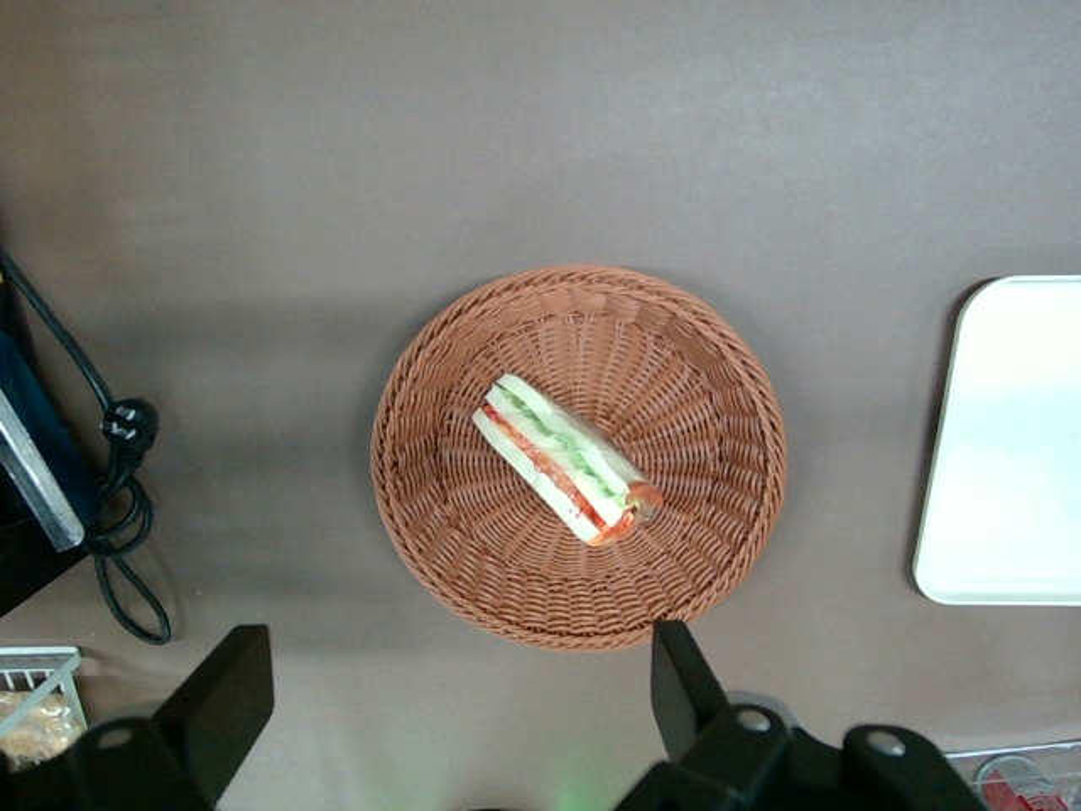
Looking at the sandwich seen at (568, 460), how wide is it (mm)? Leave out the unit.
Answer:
54
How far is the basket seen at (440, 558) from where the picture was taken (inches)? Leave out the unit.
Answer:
19.9
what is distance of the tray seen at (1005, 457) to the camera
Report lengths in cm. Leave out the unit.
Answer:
49.9
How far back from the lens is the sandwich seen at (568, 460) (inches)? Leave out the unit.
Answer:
16.4
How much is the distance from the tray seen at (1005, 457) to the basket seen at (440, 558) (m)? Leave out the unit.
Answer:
0.441
